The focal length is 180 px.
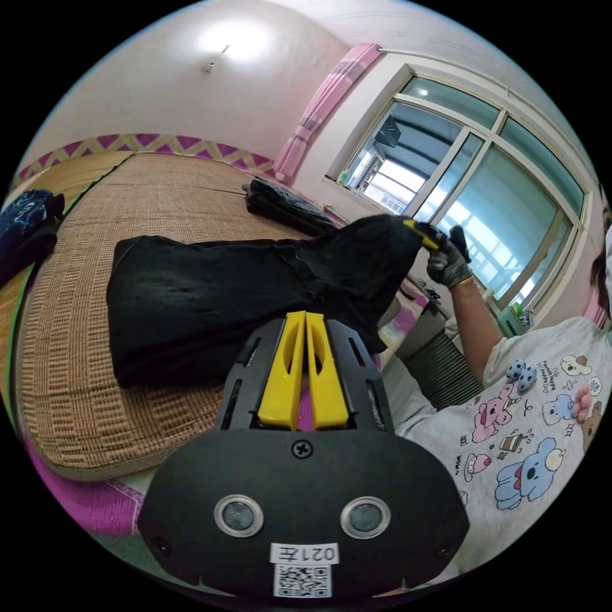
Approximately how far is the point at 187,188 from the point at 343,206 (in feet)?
4.130

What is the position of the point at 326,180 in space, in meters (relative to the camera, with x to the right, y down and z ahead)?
(0.155, -1.223, 1.445)

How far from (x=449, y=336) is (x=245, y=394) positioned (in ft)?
4.083

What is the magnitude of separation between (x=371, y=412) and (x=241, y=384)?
5.5 centimetres

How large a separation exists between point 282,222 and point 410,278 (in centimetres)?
91.1

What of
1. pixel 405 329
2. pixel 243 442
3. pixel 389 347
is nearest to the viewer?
pixel 243 442

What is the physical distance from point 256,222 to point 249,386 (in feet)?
1.712

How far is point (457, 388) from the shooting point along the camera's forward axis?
863 mm

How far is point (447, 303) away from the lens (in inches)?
38.56

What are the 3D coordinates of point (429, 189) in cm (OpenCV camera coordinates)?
(93.6, -94.2, 102.4)

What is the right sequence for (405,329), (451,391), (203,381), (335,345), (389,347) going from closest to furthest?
(335,345)
(203,381)
(389,347)
(405,329)
(451,391)

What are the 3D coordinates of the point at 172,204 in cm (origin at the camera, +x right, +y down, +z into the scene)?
(-36.6, -27.9, 34.5)

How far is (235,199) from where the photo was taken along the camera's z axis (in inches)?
22.33

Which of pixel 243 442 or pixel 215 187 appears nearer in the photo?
pixel 243 442

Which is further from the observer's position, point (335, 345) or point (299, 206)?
point (299, 206)

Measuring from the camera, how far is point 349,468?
40 mm

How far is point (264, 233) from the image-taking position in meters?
0.446

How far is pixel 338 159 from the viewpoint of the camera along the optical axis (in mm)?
1337

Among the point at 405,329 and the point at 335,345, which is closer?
the point at 335,345

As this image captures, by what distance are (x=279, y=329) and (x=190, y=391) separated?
12.6 centimetres

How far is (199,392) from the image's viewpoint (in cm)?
14.6

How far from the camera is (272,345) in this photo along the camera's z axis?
3.61 inches

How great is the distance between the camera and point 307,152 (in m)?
1.486
